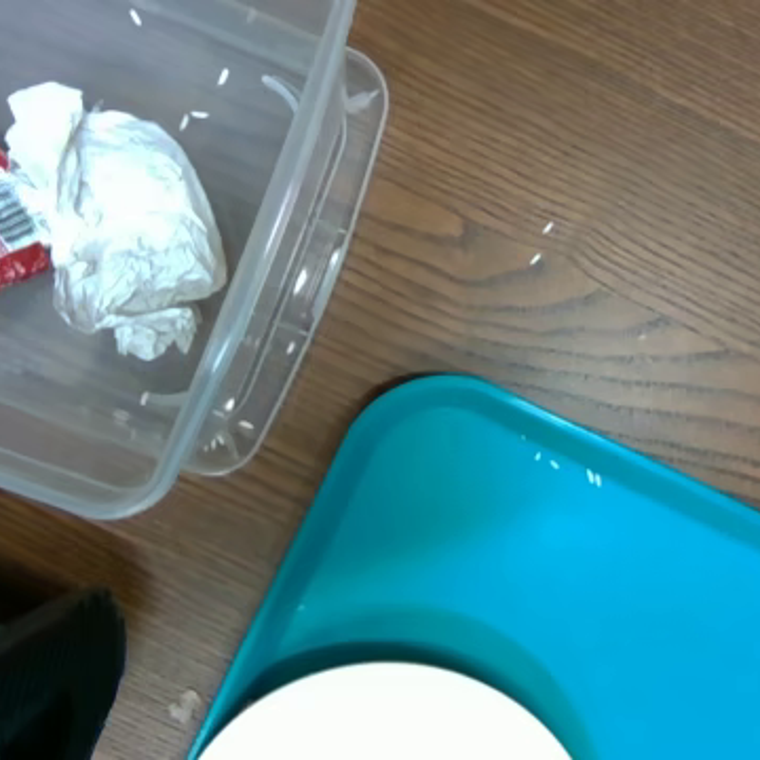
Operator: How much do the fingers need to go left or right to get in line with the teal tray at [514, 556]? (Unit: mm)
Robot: 28 millimeters right
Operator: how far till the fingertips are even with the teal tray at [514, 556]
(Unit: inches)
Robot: About 6.7 inches
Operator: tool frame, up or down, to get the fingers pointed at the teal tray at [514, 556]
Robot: Down
